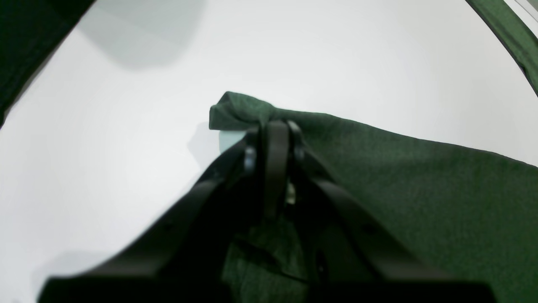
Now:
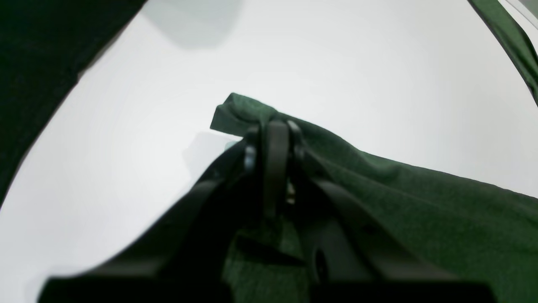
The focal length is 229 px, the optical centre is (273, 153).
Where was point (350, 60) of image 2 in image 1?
[333, 77]
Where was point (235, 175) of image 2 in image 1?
on the gripper
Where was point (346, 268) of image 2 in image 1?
on the gripper
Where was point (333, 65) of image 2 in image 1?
[314, 85]
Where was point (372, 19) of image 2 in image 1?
[359, 25]
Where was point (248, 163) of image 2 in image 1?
on the gripper
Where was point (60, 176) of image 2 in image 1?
out of view
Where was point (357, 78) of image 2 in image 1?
[341, 100]
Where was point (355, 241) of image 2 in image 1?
on the gripper
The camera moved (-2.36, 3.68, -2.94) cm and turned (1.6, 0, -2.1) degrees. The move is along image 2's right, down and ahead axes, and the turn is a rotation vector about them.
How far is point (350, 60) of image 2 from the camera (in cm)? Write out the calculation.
Match in image 1: (333, 77)
Lens distortion: small
Corrected for the turn = (333, 77) rotated by (-1.6, 0, 2.1) degrees = (335, 86)
Disparity in y = 86 - 60 = 26 px
Pixels from centre = 86 - 153 = -67 px
Depth = (focal length * move down - pixels from centre * move ahead) / disparity = (229 * 3.68 - (-67) * (-2.94)) / 26 = (842.72 - 196.98) / 26 = 645.74 / 26 = 24.8 cm
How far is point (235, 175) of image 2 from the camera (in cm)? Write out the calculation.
Match in image 1: it moves with the camera, so can't triangulate
Estimated depth ~ 8.9 cm
